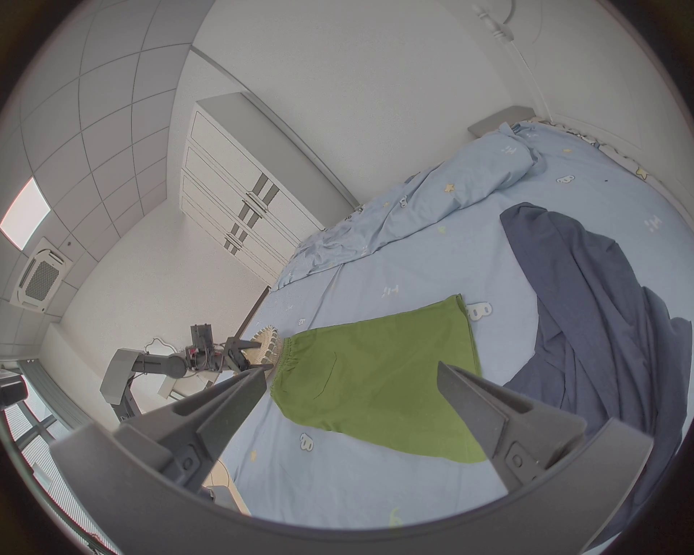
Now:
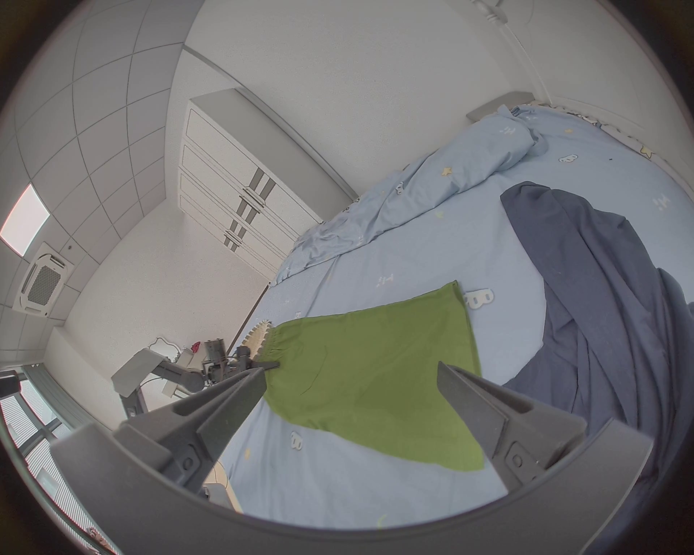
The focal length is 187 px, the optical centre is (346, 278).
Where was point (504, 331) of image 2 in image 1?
[501, 340]
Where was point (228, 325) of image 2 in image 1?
[227, 326]
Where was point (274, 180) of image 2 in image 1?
[278, 186]
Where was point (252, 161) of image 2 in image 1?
[256, 166]
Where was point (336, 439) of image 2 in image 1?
[347, 439]
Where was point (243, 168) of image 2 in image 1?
[247, 173]
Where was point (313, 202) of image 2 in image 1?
[315, 209]
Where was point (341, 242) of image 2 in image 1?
[346, 251]
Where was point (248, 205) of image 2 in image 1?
[251, 209]
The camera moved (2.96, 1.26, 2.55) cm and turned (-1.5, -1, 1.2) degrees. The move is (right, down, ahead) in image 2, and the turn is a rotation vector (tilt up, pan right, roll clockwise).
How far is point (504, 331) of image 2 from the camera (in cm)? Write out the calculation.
Match in image 1: (501, 340)
Lens distortion: too large to triangulate
Estimated depth ≈ 19.4 cm
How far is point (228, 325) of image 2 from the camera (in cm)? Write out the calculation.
Match in image 1: (227, 326)
Lens distortion: too large to triangulate
Estimated depth ≈ 312.7 cm
